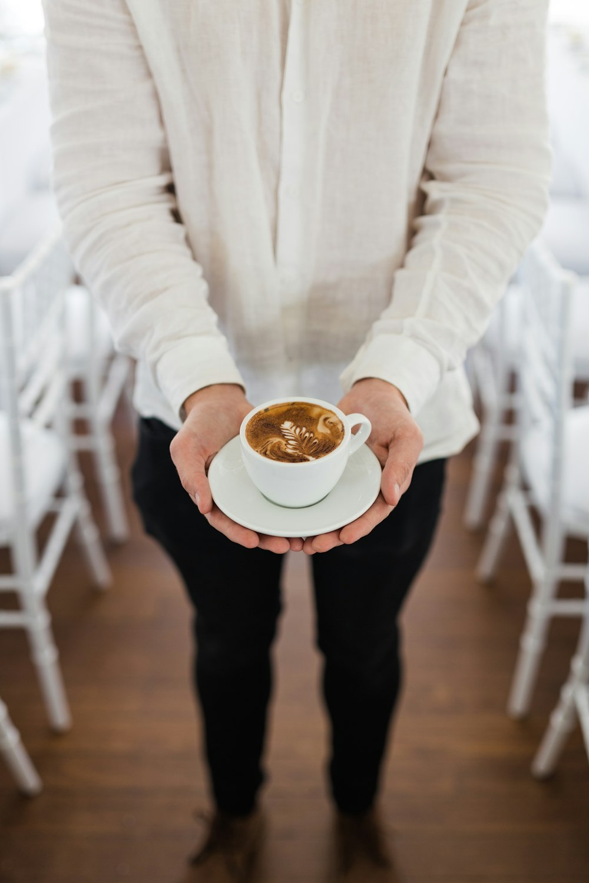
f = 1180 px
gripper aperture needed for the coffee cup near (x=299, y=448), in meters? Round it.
approximately 0.10 meters
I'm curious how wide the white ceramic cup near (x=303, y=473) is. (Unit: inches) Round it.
approximately 4 inches
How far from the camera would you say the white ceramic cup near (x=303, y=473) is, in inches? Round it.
approximately 40 inches
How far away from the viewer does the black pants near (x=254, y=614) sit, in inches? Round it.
approximately 53 inches
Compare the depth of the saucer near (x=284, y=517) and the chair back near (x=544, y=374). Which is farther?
the chair back
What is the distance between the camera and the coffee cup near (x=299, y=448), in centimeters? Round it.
approximately 105 centimeters
